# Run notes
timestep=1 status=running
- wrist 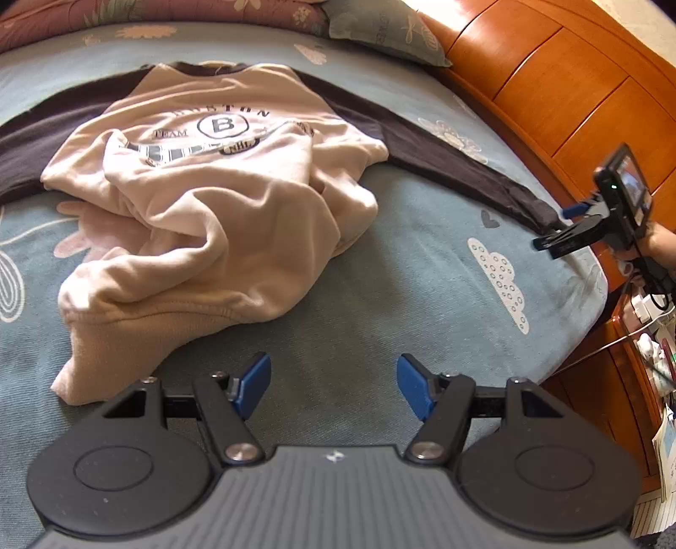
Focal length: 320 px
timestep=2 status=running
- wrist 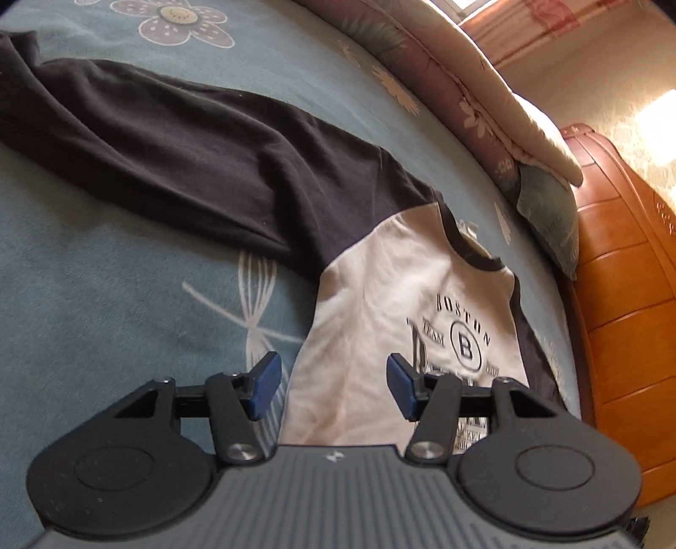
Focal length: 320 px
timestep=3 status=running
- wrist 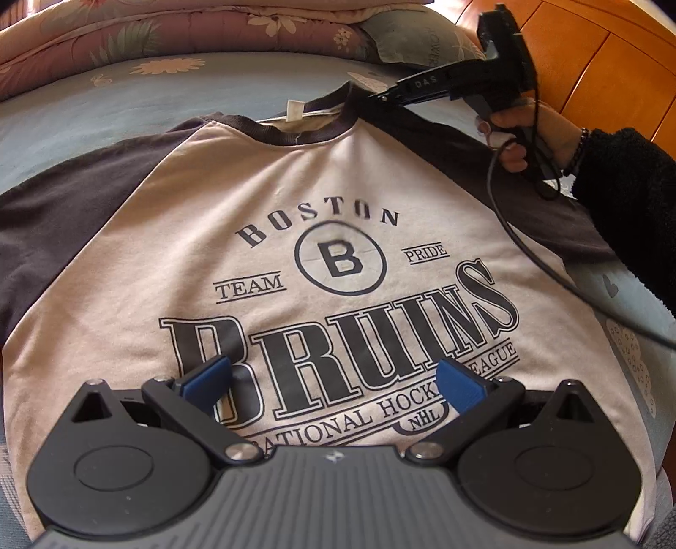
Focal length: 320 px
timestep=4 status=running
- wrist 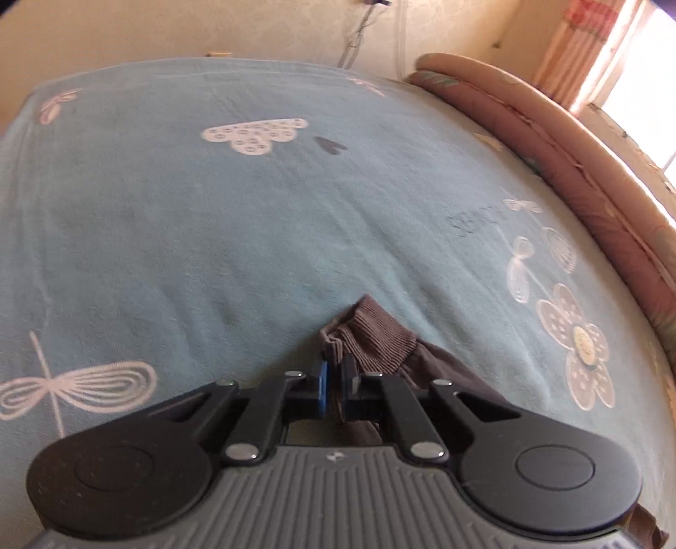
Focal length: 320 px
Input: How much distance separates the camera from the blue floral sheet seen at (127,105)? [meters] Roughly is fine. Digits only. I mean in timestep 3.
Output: 0.29
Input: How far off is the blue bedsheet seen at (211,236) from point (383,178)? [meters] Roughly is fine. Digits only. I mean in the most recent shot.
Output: 0.20
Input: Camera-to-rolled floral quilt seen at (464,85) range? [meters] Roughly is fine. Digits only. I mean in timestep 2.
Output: 0.67
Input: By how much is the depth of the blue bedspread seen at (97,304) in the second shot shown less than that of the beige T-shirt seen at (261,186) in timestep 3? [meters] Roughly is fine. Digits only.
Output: 0.12
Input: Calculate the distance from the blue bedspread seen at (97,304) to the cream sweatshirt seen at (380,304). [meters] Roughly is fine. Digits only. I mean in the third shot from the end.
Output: 0.20
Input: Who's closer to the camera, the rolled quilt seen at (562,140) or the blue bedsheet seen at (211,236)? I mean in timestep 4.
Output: blue bedsheet
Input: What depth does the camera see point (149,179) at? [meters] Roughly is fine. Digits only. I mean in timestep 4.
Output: 0.22
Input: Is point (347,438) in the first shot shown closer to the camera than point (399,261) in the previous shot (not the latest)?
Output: yes
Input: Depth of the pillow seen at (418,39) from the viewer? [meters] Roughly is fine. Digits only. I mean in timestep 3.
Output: 0.58
